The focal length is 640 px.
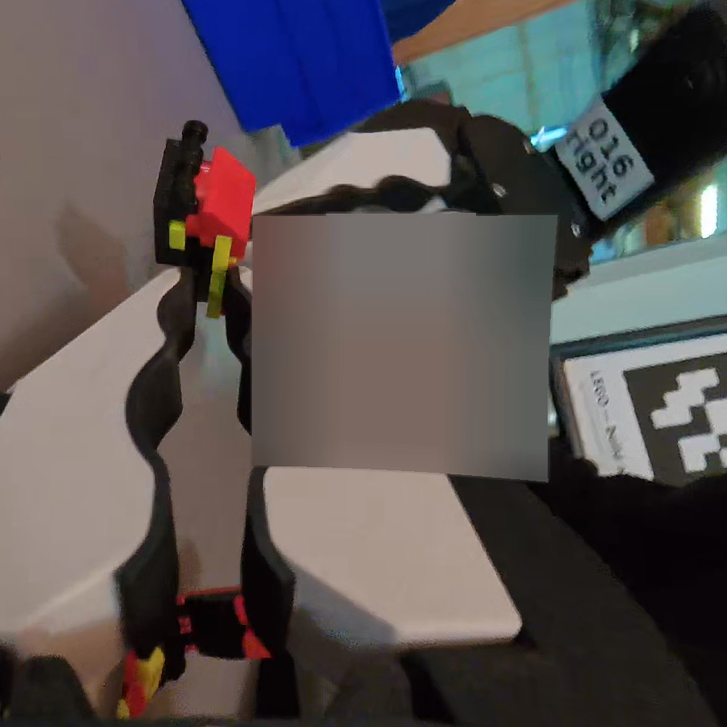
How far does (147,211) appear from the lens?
0.771 feet

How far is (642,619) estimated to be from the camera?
7.5 centimetres

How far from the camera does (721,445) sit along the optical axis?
0.89m

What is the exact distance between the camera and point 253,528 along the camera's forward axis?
0.245 ft

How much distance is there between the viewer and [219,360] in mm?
280

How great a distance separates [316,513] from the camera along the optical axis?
0.08m
